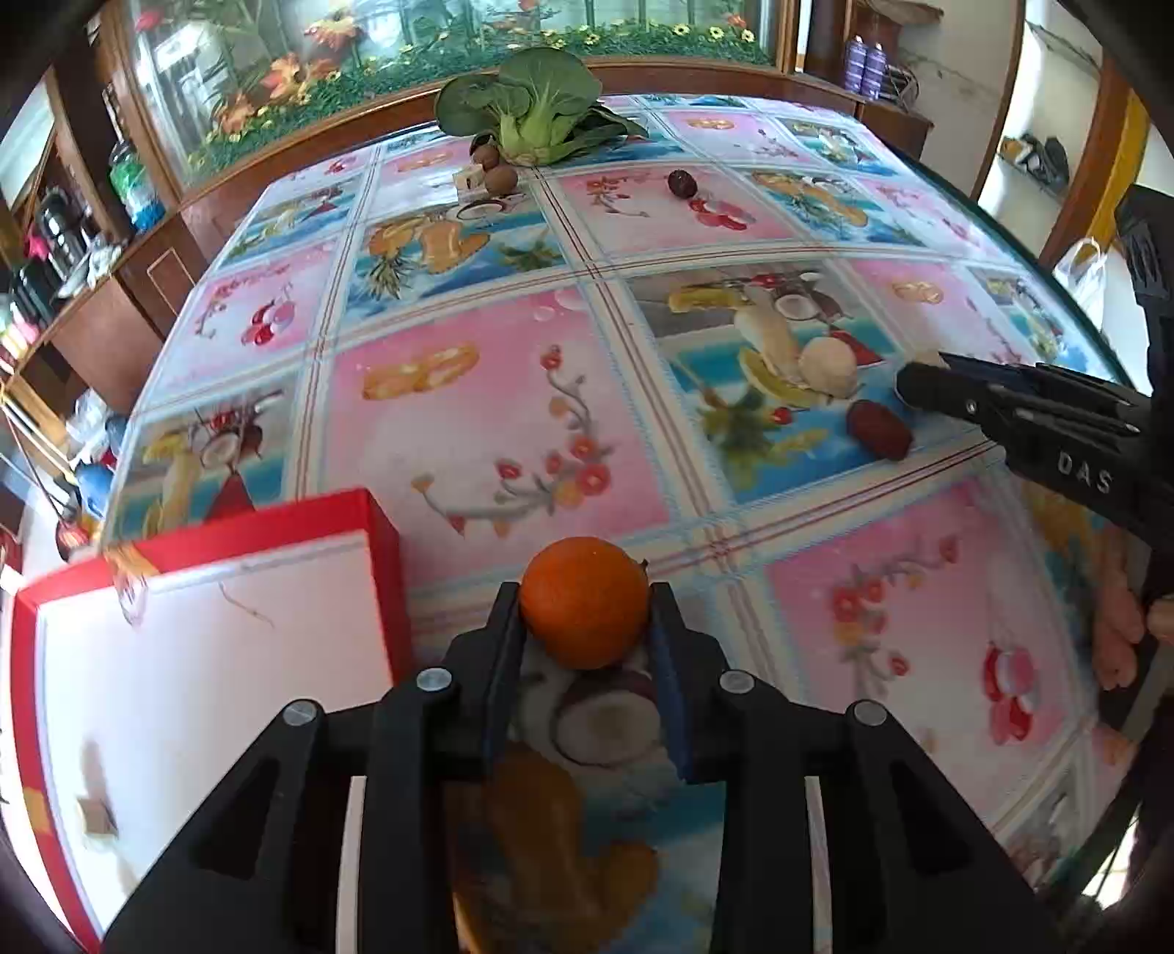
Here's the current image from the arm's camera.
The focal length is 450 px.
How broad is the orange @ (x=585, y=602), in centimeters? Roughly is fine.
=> Maybe 3 centimeters.
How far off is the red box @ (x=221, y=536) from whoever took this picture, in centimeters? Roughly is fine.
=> About 12 centimeters.
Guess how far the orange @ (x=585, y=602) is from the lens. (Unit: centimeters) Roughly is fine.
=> Maybe 10 centimeters.
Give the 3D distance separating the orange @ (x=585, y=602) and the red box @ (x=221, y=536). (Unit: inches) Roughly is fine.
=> Approximately 5 inches.
